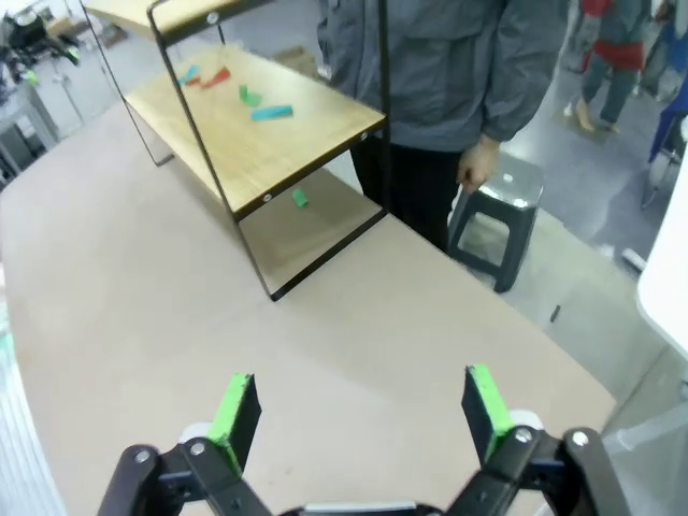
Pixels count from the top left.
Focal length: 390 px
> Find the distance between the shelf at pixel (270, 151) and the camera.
approx. 39.0 cm
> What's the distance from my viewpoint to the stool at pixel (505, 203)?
approx. 113.9 cm
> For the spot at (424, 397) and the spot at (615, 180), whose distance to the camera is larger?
the spot at (615, 180)
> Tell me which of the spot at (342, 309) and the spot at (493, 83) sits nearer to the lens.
the spot at (342, 309)
